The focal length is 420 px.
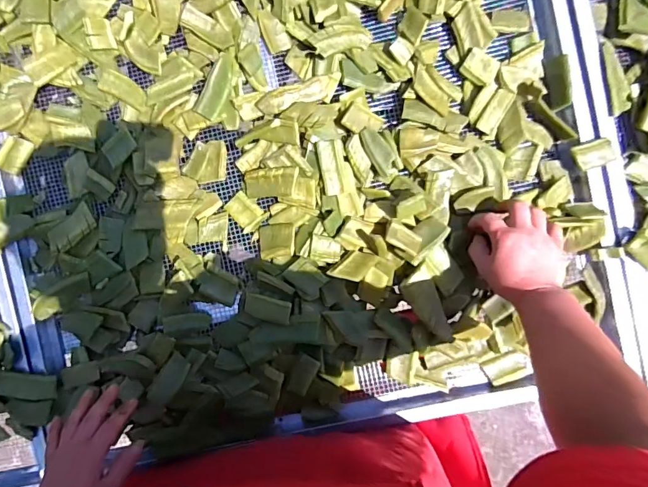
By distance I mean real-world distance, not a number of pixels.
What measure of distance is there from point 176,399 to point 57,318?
191 mm

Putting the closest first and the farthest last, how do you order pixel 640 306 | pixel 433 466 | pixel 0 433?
pixel 433 466 → pixel 0 433 → pixel 640 306

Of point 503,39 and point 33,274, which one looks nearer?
point 33,274

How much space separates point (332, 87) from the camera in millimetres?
554

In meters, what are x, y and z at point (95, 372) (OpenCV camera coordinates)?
(-0.291, 0.164, 0.500)

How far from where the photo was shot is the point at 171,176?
535 millimetres

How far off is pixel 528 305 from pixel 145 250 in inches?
17.45

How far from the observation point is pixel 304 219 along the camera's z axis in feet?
1.787

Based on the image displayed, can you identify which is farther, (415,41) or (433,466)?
(415,41)

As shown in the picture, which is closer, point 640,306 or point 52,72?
point 52,72

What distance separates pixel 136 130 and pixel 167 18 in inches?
5.72

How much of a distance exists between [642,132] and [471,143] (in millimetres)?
201

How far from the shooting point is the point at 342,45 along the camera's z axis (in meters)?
0.525

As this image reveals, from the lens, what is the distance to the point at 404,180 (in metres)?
0.556

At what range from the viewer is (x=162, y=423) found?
50.8 centimetres

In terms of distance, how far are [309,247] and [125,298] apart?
247mm

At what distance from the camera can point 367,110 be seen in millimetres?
548

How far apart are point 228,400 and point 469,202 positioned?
38.9 cm

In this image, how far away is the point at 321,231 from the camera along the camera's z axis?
1.778 ft

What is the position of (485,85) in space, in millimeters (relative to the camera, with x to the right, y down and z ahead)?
(196, -196, 557)

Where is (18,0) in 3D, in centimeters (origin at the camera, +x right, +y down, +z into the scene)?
(-37.4, -29.6, 48.2)

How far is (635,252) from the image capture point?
54.7 centimetres

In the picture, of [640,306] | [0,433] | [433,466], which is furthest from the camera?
[640,306]
